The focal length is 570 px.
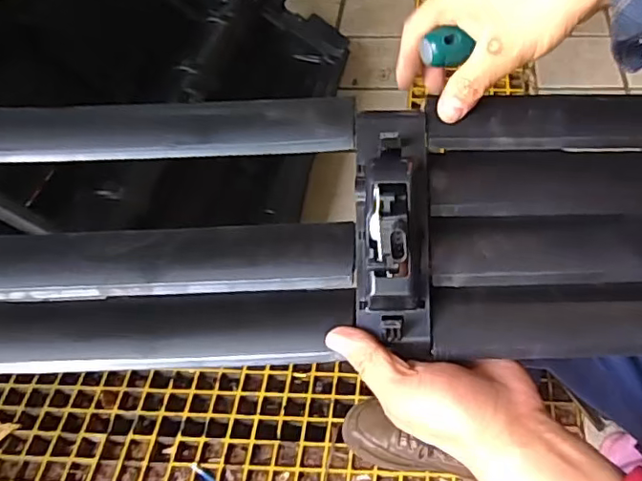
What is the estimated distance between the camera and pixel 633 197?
1.237ft

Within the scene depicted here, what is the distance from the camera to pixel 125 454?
3.047ft

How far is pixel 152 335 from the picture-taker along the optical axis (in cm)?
41.7

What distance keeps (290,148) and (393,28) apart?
4.049 feet

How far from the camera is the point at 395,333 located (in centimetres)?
37.7

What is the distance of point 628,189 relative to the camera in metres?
0.378

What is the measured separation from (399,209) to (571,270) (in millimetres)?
128

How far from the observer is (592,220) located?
1.248 feet

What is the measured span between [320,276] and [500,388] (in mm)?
139

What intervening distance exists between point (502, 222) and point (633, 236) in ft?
0.306

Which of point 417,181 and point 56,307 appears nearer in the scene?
point 417,181

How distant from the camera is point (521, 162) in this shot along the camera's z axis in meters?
0.397

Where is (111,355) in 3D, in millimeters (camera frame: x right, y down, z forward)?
(-139, 78, 414)

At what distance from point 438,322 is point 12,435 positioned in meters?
0.848

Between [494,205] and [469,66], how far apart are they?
9.7cm

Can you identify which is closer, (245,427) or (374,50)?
(245,427)

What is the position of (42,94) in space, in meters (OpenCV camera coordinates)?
(-0.441, -0.236, 1.008)

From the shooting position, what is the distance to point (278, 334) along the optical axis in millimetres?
397

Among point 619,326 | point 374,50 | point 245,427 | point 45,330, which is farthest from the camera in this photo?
point 374,50

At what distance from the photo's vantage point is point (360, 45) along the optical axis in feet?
4.942

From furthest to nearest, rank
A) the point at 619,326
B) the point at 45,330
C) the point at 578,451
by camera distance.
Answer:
the point at 45,330
the point at 619,326
the point at 578,451

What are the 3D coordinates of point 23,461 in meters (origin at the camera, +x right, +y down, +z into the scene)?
(-0.444, 0.337, 0.951)
